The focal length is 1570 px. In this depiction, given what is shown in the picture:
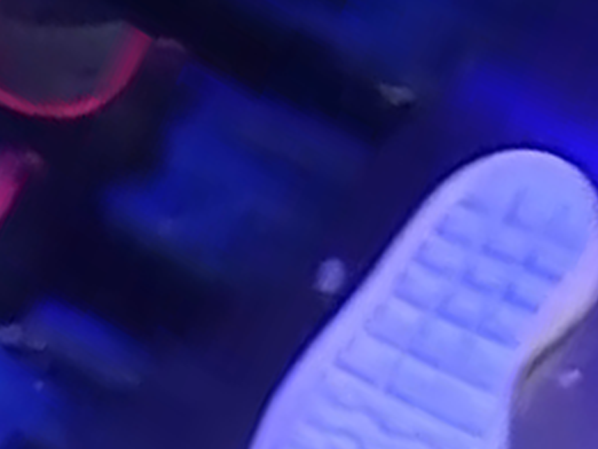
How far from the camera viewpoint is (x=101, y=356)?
647mm

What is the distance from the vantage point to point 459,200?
24.35 inches

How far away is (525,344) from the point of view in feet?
1.867

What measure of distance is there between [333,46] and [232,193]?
11.8cm

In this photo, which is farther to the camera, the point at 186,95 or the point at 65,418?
the point at 186,95

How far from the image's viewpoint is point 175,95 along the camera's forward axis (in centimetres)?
72.8

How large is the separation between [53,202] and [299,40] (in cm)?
17.1

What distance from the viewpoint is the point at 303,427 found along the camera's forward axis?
55.7cm

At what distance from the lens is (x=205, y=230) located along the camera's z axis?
2.216ft

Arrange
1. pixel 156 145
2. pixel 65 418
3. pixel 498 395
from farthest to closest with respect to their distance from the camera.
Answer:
1. pixel 156 145
2. pixel 65 418
3. pixel 498 395

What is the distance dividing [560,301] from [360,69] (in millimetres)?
215

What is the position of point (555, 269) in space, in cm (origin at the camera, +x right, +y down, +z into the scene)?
(9.4, 1.7, 59.4)

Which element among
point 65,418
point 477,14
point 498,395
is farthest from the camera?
point 477,14

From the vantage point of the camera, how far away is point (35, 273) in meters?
0.690

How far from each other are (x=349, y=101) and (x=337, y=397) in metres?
0.236

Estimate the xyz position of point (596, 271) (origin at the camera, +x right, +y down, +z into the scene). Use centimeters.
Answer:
(10.9, 1.7, 59.4)

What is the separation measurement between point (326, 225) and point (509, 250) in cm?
9.8

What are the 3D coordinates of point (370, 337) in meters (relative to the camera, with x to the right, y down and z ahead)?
(0.026, 0.041, 0.577)

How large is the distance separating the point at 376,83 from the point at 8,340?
223 millimetres

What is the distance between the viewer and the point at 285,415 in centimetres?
55.8

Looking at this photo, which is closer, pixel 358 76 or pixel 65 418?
pixel 65 418

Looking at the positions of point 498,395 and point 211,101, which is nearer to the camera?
point 498,395

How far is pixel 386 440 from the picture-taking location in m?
0.552
